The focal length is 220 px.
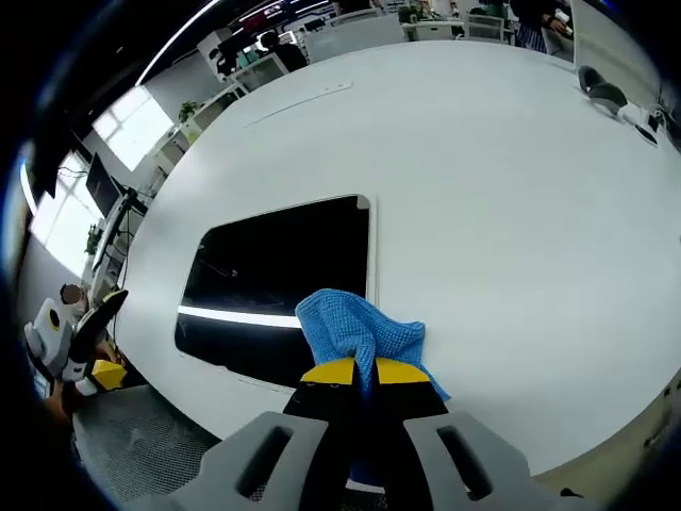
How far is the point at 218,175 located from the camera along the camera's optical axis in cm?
34.9

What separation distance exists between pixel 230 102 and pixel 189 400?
431.6 cm

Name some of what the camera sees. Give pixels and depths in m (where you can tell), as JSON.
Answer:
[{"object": "cleaning cloth", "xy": [356, 330], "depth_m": 0.108}, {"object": "mirror", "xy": [277, 282]}]

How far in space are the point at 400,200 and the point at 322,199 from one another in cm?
7.2

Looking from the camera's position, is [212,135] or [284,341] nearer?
[284,341]

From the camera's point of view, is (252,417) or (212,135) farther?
(212,135)

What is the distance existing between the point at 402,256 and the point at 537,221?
120mm

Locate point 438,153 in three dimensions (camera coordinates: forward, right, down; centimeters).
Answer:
(19.6, 8.9, -10.7)

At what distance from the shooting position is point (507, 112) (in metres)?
0.21

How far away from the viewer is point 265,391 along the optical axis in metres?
0.14

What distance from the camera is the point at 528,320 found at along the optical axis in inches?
4.26

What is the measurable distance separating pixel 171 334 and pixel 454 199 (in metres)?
0.34

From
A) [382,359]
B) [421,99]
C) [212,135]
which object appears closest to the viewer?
[382,359]

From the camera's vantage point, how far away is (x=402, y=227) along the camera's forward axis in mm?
169

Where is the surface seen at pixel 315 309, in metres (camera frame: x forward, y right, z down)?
(0.125, -0.020, 0.029)

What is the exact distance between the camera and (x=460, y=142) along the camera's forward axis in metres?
0.20

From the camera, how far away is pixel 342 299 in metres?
0.12

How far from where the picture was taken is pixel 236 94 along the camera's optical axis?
8.127 ft
